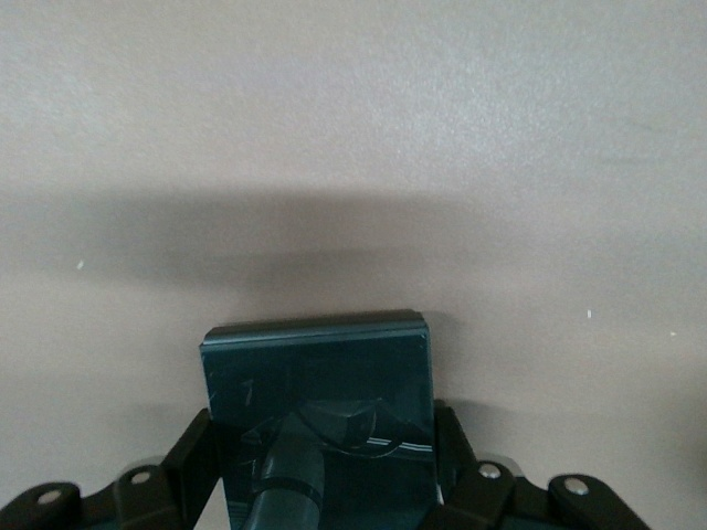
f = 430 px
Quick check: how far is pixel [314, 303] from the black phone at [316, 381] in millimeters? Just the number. 27
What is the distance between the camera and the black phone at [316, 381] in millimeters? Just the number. 127
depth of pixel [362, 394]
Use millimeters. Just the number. 127
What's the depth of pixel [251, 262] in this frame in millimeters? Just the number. 140
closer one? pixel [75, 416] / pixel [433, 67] pixel [433, 67]
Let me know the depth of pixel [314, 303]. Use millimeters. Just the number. 142
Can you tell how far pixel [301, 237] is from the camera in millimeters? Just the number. 137
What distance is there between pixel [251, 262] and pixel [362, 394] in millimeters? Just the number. 55
